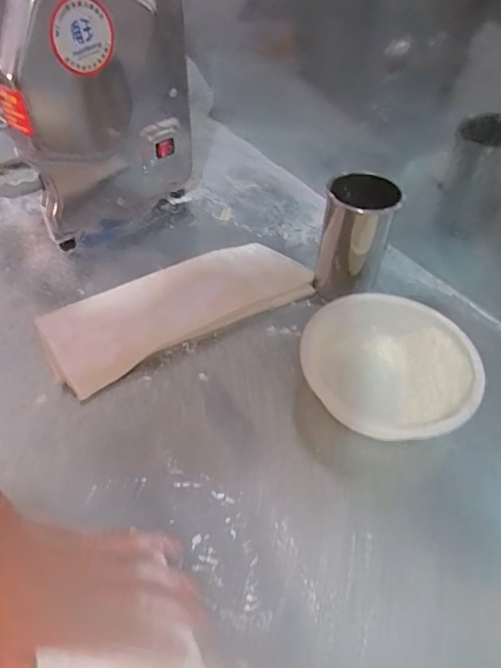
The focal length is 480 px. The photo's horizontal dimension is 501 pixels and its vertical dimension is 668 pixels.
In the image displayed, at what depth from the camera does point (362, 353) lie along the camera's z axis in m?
0.609

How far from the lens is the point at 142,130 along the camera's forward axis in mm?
686

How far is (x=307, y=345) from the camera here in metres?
0.531

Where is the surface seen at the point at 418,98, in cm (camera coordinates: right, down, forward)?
(34.7, -48.6, 98.4)

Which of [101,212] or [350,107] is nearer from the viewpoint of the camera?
[101,212]

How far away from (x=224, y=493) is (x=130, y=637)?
0.480 ft

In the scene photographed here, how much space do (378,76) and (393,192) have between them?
0.442 meters

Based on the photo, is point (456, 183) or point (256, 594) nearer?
point (256, 594)

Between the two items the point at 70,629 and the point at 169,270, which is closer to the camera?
the point at 70,629

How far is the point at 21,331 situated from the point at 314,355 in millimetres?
369

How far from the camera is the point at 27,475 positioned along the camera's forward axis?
47.8 centimetres

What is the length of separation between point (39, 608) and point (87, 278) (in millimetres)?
442

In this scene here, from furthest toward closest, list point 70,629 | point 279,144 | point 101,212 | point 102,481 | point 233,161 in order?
point 279,144 > point 233,161 > point 101,212 > point 102,481 > point 70,629

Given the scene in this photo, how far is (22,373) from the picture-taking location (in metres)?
0.555

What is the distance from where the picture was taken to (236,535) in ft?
1.468

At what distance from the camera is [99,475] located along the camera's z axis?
1.588 ft

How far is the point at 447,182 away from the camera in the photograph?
82.4 cm

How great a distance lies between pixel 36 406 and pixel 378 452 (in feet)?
1.260

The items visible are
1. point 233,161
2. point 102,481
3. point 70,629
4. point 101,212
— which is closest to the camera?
point 70,629

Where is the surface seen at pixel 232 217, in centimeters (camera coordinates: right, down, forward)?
(-3.1, -20.1, 81.9)

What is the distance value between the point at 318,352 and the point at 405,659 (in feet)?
0.957

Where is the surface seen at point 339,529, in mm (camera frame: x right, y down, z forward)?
(86, 188, 459)

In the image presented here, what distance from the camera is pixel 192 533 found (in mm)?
446
